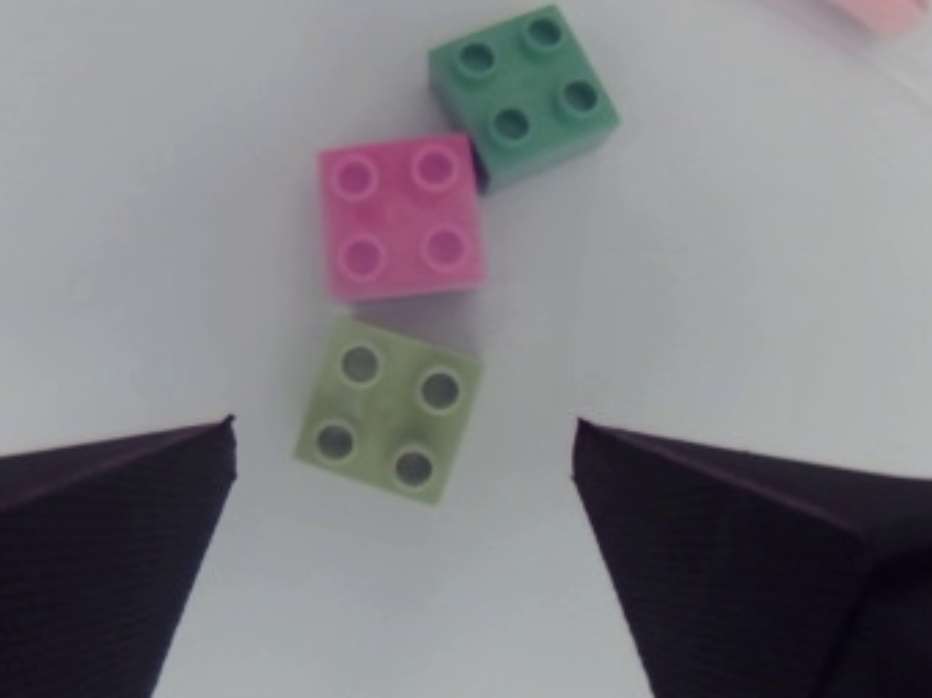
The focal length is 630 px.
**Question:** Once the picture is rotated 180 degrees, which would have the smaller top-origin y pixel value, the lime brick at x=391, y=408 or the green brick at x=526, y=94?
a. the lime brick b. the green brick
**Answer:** a. the lime brick

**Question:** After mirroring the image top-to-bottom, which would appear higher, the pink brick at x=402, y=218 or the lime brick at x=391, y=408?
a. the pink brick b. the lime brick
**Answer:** b. the lime brick

